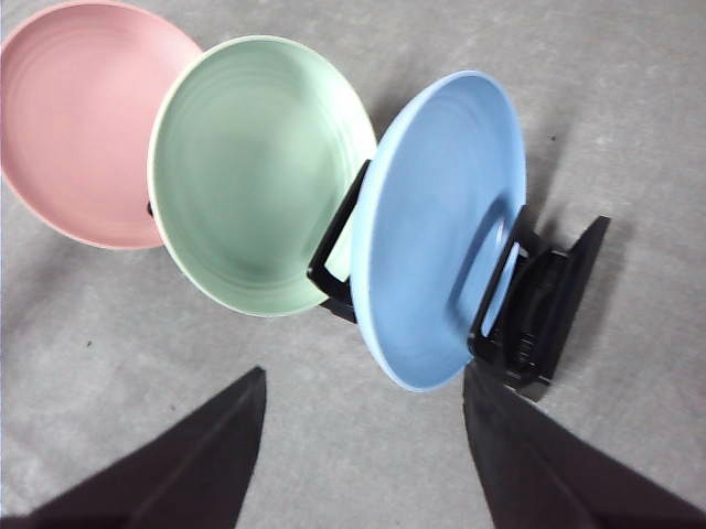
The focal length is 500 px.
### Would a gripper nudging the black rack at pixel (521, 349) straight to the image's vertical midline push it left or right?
left

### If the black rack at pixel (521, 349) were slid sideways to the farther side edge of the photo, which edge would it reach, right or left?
left

